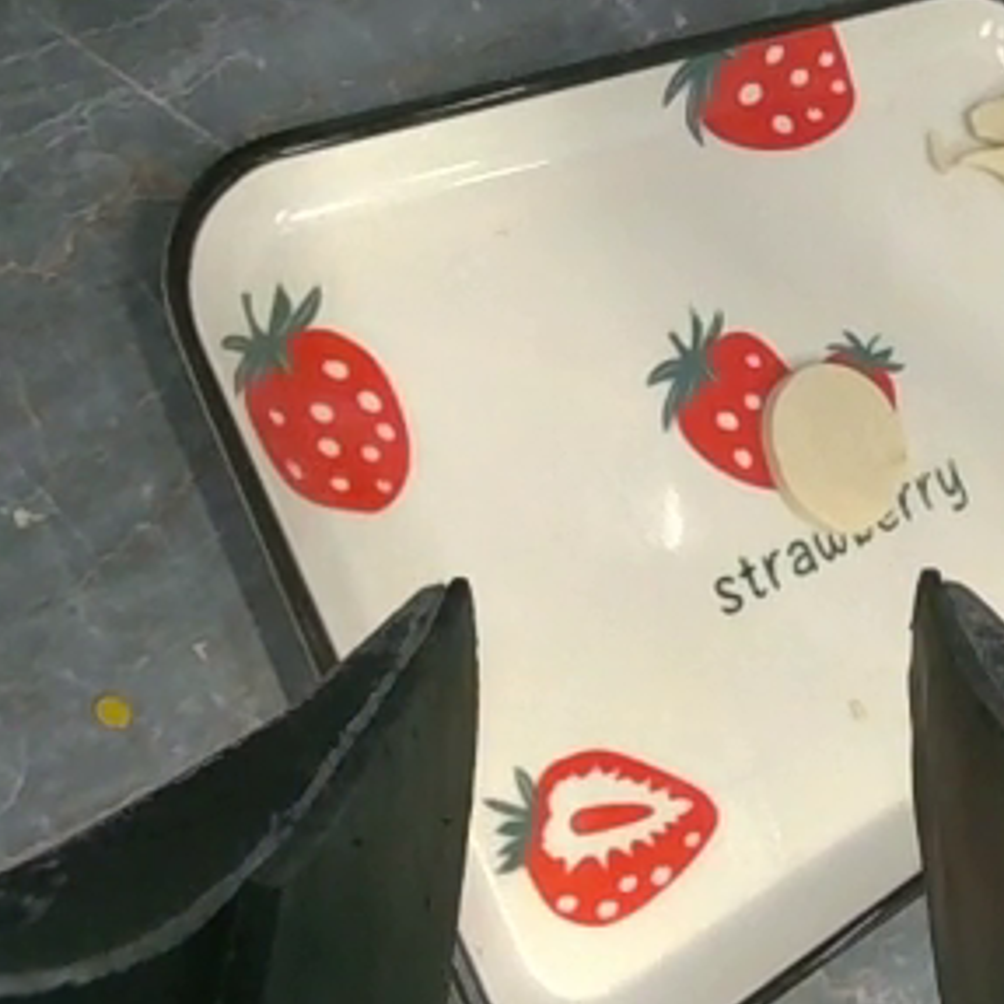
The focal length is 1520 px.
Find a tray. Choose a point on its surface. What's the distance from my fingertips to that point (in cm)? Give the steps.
Where the fingertips would meet: at (696, 617), depth ≈ 14.9 cm
Tray: at (449, 264), depth ≈ 42.7 cm
Ahead = object depth - fingertip depth = 42.7 - 14.9 = 27.8 cm
Right of the fingertips ≈ -7.3 cm
Down from the fingertips ≈ -6.5 cm
Total distance = √(ahead² + right² + down²) = √(27.8² + (-7.3)² + (-6.5)²) = 29.5 cm
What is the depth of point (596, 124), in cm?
46.1
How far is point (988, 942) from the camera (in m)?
0.104
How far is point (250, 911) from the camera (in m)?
0.074
